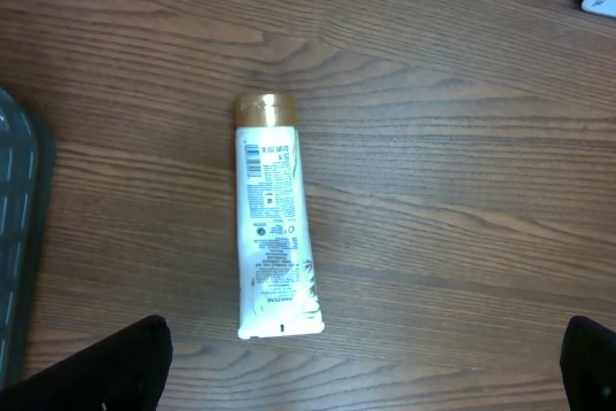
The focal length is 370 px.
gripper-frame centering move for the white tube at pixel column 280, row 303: Left: 6.8 cm, down: 14.7 cm
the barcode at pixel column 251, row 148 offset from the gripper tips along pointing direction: 20.9 cm
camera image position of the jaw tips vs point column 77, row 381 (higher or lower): Higher
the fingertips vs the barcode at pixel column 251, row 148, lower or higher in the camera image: Lower
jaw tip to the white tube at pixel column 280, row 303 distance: 24.5 cm
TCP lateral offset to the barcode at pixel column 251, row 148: Left: 8.3 cm
